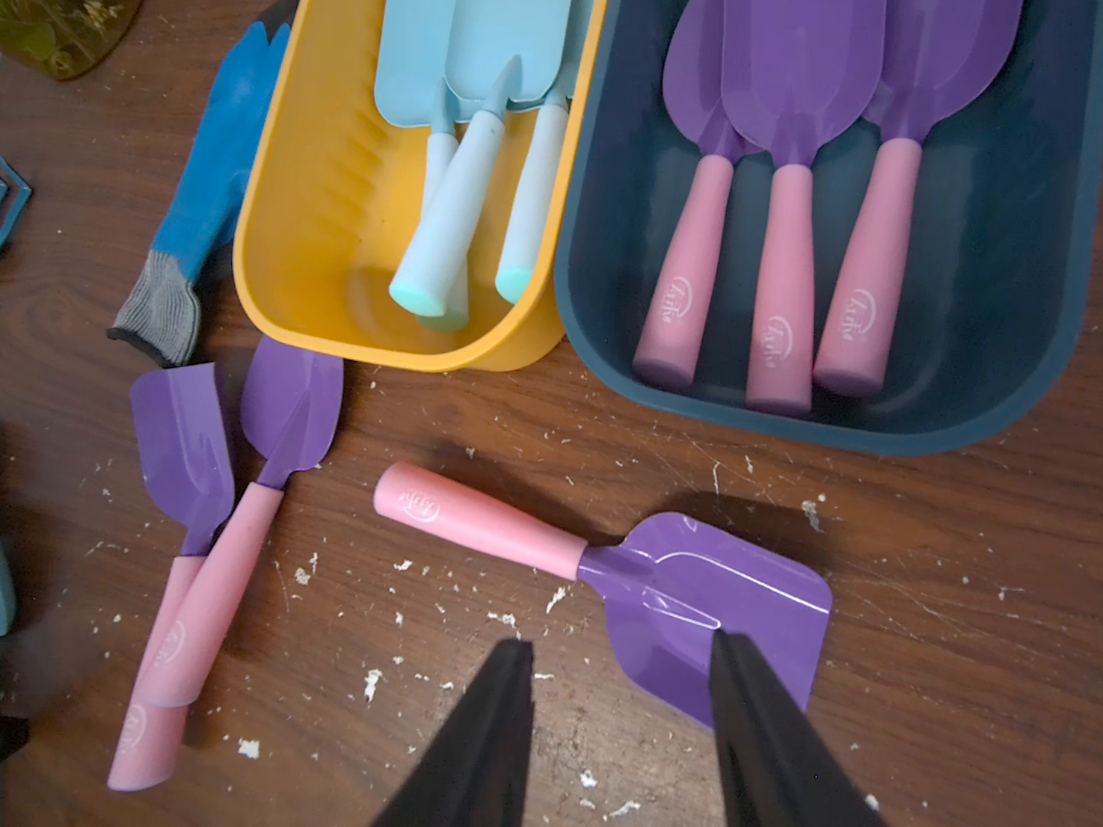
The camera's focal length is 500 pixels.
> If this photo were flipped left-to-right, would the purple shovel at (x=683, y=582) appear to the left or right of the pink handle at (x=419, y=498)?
left
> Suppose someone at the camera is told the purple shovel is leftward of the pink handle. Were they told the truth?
no
